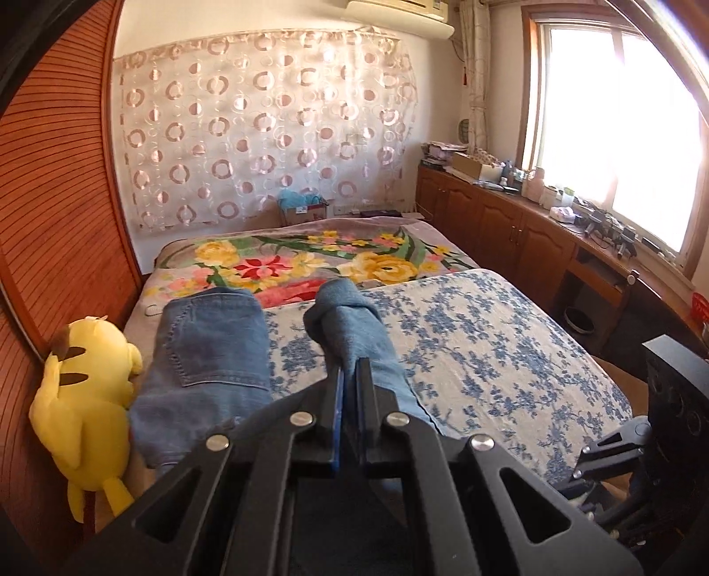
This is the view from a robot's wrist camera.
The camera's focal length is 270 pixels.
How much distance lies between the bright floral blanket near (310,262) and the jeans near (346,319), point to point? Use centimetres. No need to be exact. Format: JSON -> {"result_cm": 102}
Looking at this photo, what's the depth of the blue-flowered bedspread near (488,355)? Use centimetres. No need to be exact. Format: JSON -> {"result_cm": 37}
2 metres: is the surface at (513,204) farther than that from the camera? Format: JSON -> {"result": false}
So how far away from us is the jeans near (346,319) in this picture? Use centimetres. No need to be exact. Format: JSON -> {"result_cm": 14}
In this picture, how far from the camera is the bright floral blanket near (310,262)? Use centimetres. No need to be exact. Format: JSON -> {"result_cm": 113}
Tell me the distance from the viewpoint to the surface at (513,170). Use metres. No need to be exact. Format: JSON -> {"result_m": 1.59}
